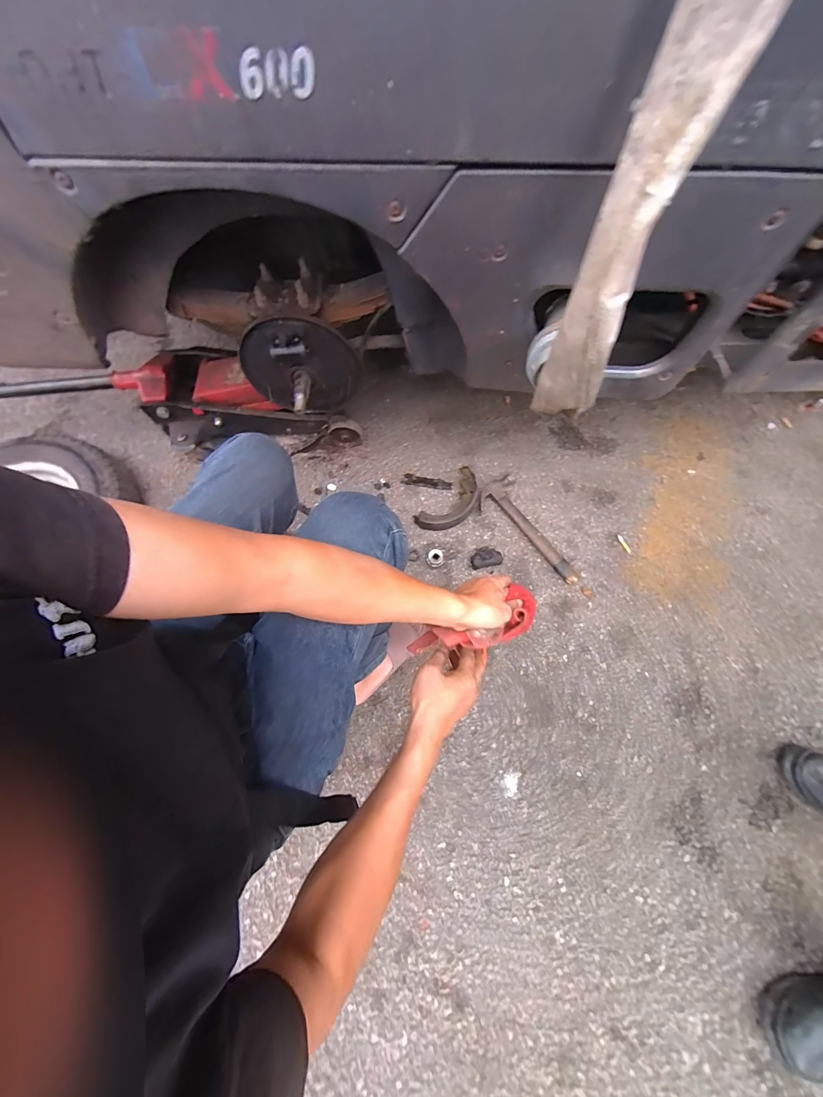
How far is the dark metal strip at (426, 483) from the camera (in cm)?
93.1
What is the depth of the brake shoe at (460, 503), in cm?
88.6
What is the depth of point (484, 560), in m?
0.833
